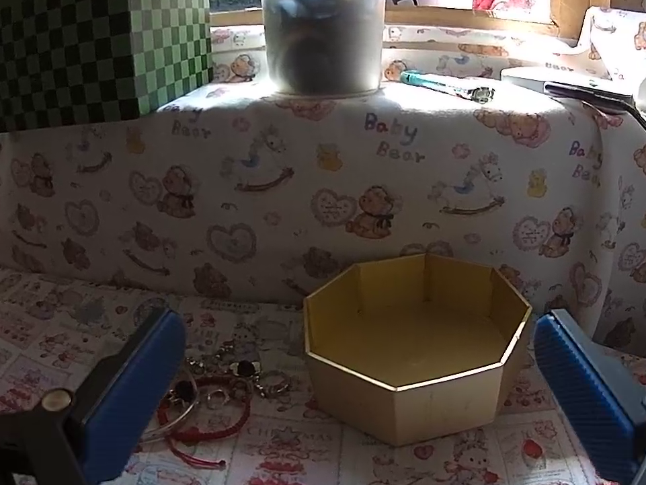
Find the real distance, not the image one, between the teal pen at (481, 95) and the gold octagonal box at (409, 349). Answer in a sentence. The segment joining the teal pen at (481, 95) and the gold octagonal box at (409, 349) has a length of 16.4 cm.
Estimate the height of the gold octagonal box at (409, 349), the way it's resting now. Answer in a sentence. The gold octagonal box at (409, 349) rises 4.9 cm from the table.
